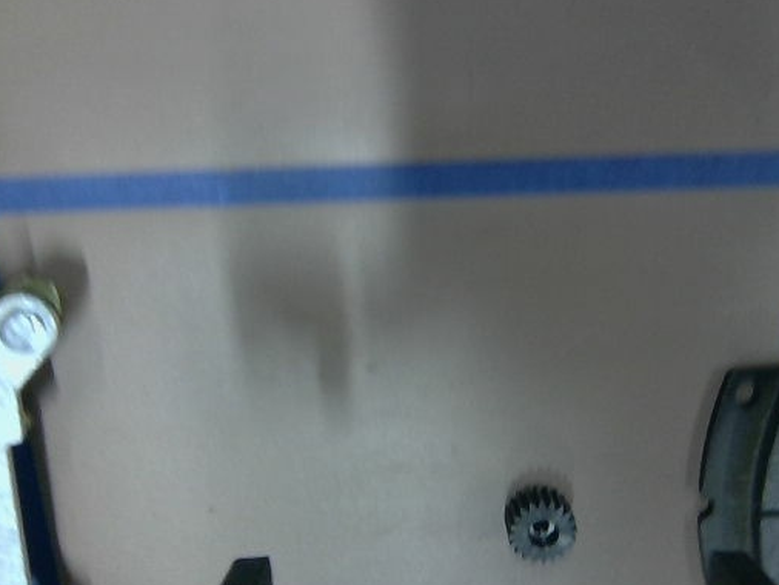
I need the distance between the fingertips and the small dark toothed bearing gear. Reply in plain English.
The gap is 7.1 centimetres.
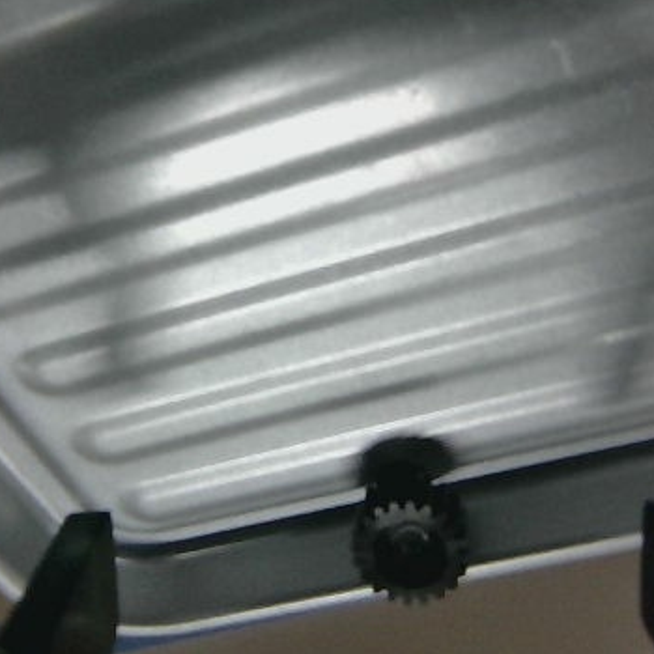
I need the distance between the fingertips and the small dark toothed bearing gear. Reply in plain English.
The gap is 0.8 centimetres.
